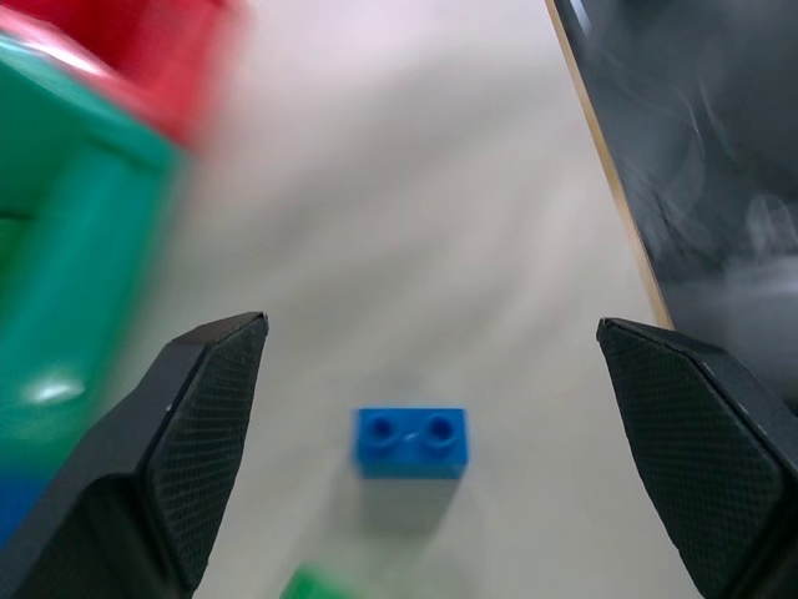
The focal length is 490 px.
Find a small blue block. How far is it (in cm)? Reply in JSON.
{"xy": [403, 442], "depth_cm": 14.7}
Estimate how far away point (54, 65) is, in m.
0.170
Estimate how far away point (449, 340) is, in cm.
18.5
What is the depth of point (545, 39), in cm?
30.5
